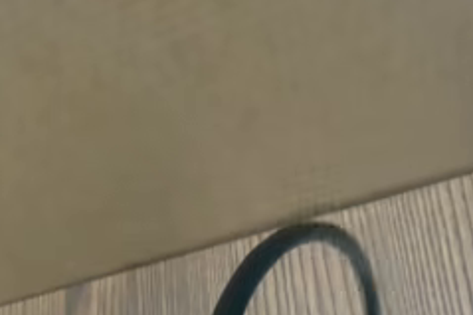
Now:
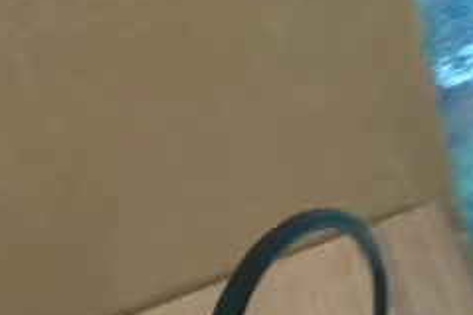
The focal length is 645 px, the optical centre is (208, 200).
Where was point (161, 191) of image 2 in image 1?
[313, 100]
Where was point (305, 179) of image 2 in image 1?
[472, 97]
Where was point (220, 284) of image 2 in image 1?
[351, 209]
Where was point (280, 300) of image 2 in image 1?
[417, 230]
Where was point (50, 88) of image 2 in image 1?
out of view
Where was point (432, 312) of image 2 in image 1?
out of view
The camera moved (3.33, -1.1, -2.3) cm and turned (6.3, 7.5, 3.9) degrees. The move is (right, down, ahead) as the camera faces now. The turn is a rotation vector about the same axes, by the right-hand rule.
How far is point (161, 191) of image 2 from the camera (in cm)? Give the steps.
Match in image 1: (313, 100)
Lens distortion: small
Corrected for the turn = (313, 100) rotated by (-6.3, -7.5, -3.9) degrees = (222, 169)
Disparity in x = 222 − 161 = 61 px
Pixels from centre = 222 − 208 = 14 px
Depth = (focal length × move right − pixels from centre × move ahead) ÷ disparity = (645 × 3.33 − 14 × (-2.3)) ÷ 61 = (2147.85 − (-32.2)) ÷ 61 = 2180.05 ÷ 61 = 35.7 cm
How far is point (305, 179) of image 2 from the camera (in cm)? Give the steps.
Match in image 1: (472, 97)
Lens distortion: small
Corrected for the turn = (472, 97) rotated by (-6.3, -7.5, -3.9) degrees = (371, 158)
Disparity in x = 371 − 305 = 66 px
Pixels from centre = 371 − 208 = 163 px
Depth = (focal length × move right − pixels from centre × move ahead) ÷ disparity = (645 × 3.33 − 163 × (-2.3)) ÷ 66 = (2147.85 − (-374.9)) ÷ 66 = 2522.75 ÷ 66 = 38.2 cm
